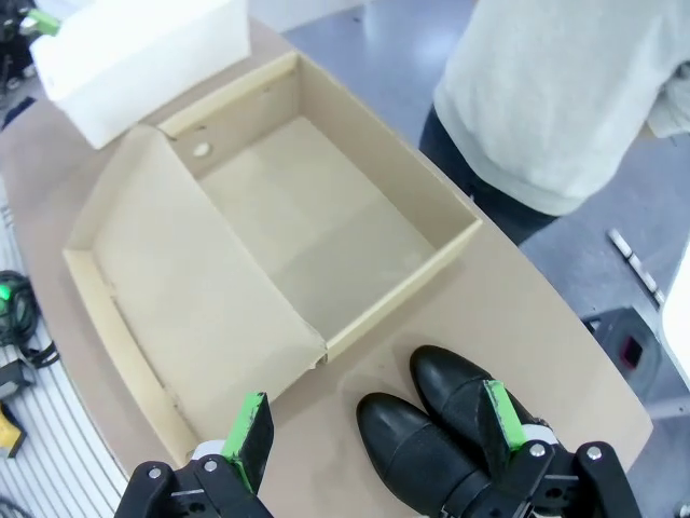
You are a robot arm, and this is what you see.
When the shoes at pixel 431,438 and the box at pixel 290,227 are compared by distance to the camera, the closer is the shoes.
Looking at the surface at 648,151 and the surface at 414,440, the camera sits closer to the surface at 414,440.
From the lens, the surface at 644,360 is about 87.6 cm away.
The surface at 626,335 has a depth from the camera of 92.7 cm.
By my estimate, the surface at 656,179 is 148.7 cm from the camera.
